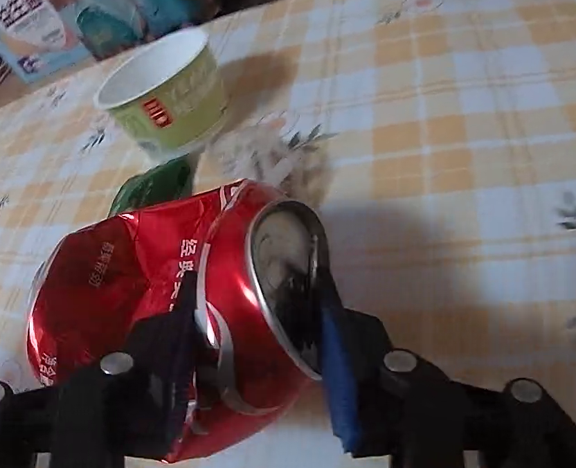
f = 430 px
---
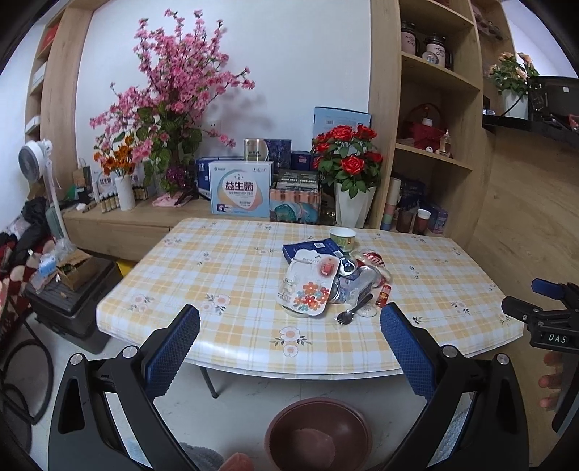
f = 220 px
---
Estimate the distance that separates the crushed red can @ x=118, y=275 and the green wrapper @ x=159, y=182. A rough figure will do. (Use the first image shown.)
11 cm
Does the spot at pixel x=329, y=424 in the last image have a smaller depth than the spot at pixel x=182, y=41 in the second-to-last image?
no
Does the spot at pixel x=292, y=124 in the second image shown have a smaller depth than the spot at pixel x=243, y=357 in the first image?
no
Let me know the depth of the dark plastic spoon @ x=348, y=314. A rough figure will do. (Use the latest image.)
44 cm
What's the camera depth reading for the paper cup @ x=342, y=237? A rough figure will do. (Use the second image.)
65 cm
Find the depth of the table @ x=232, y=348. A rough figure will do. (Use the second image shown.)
37 cm
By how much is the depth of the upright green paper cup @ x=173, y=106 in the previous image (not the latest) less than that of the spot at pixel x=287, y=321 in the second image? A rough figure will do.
20 cm
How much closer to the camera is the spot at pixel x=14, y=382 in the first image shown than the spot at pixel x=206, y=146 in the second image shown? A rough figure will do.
90 cm
